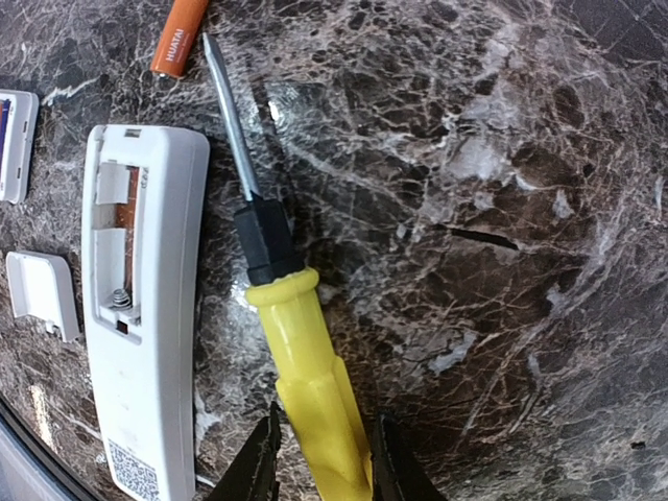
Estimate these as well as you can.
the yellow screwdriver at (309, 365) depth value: 3.2 inches
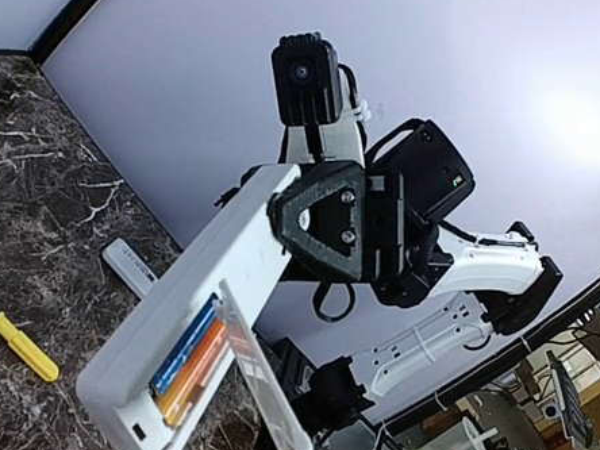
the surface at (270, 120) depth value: 29.5 inches
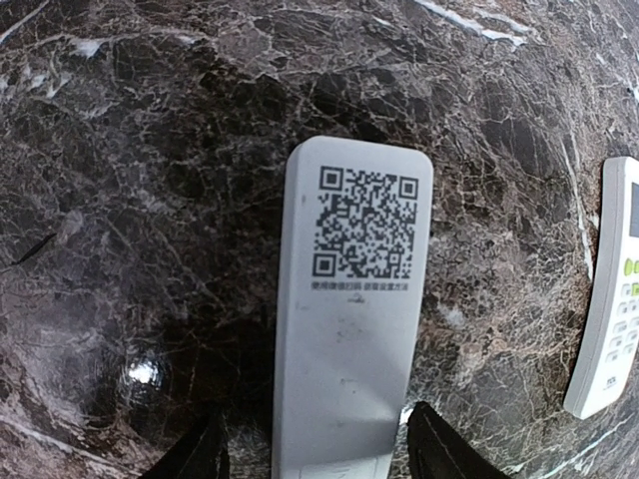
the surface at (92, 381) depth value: 3.4 inches
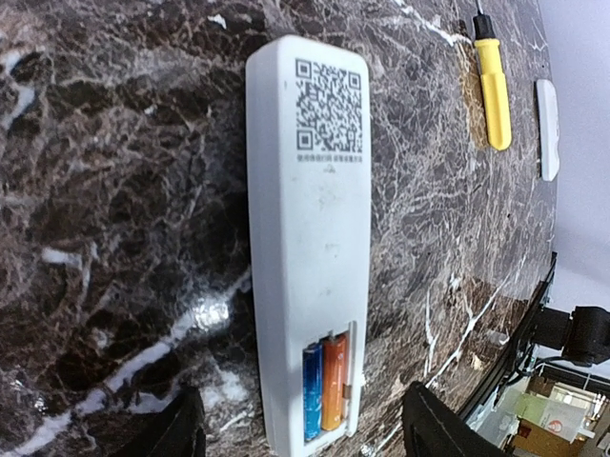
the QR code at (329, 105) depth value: 3.4 inches
